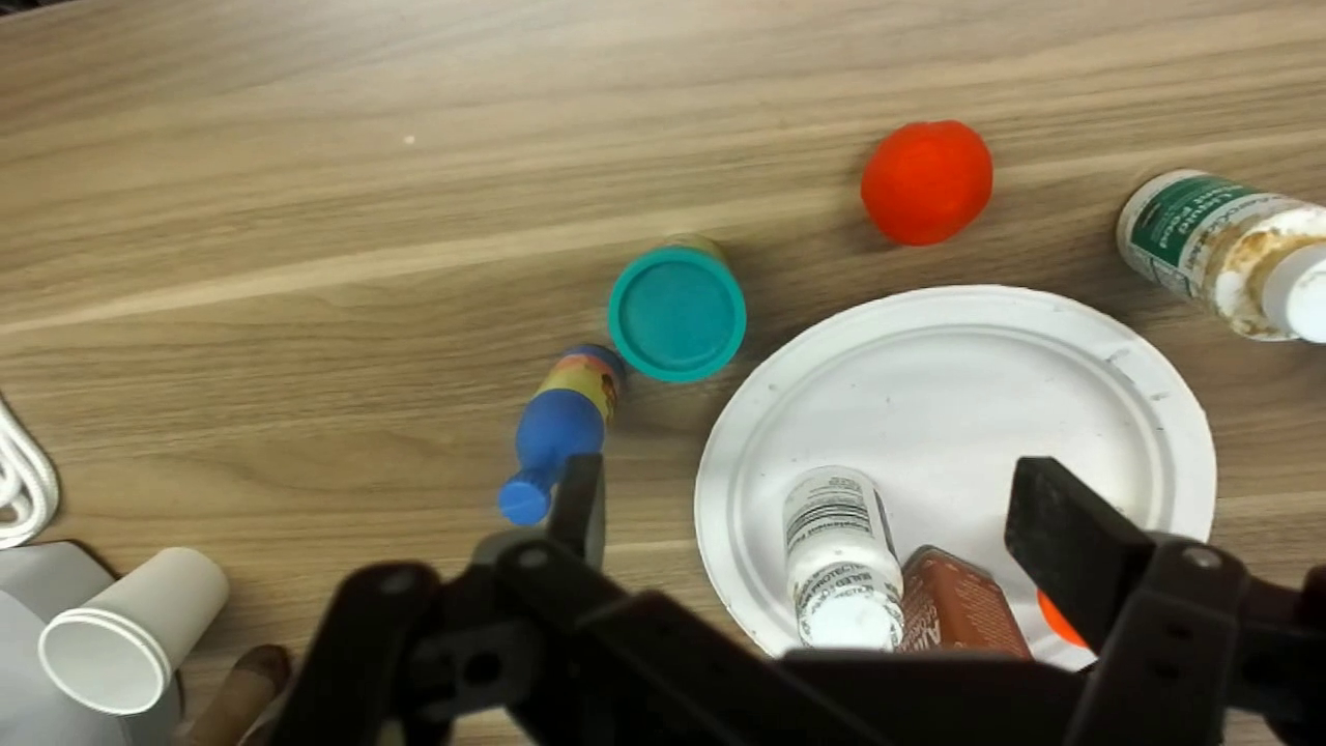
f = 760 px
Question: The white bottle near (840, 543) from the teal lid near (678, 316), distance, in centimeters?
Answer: About 11.1 centimeters

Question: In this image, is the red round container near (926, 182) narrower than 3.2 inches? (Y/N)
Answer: Y

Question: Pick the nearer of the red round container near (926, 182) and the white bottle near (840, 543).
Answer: The red round container

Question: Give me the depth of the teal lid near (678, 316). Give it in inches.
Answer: About 11.0 inches

